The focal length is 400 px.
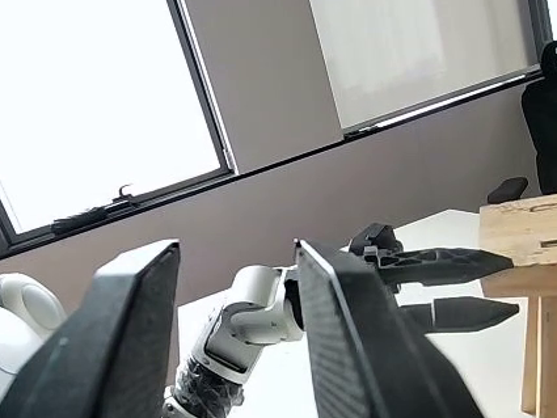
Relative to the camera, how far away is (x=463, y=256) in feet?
0.787

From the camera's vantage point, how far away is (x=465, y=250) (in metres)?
0.242

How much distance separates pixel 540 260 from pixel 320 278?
15.9 cm

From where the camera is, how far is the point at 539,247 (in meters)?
0.204

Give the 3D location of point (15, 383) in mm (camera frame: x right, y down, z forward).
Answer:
(-40, 26, 57)

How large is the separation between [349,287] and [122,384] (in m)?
0.042

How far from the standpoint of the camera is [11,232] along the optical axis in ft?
4.513

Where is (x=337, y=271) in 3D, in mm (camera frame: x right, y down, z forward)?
(11, 12, 78)

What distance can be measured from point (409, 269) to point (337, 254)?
0.188m

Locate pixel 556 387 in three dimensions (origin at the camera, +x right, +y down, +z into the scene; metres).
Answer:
(0.136, 0.087, 0.199)

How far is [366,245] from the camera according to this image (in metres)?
0.294

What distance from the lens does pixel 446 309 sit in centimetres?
27.9

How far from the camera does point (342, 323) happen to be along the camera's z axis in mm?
68

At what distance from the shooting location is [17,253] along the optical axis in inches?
50.32

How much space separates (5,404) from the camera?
5.4 centimetres
